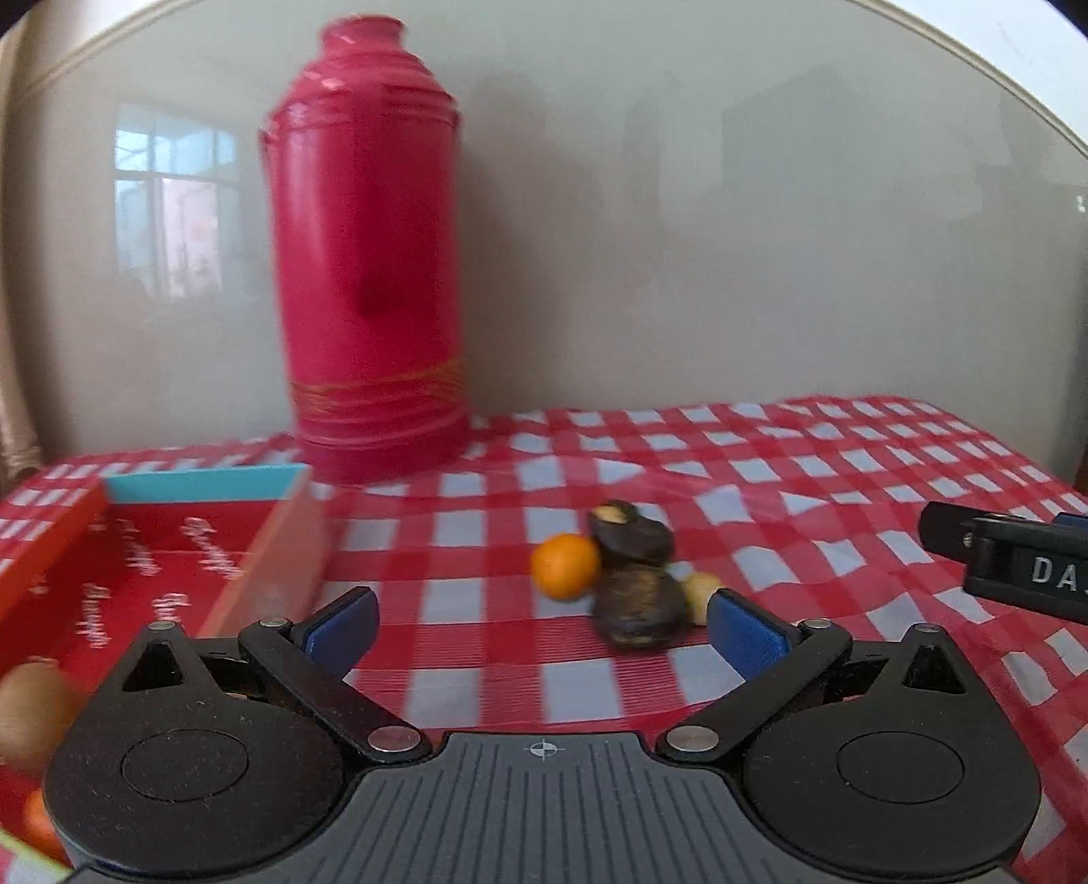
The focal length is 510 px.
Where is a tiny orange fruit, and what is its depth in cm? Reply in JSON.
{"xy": [564, 566], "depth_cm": 22.8}
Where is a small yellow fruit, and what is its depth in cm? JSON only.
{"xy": [700, 584], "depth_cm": 21.1}
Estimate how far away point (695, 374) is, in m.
0.50
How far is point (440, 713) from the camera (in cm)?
17.7
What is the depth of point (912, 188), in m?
0.42
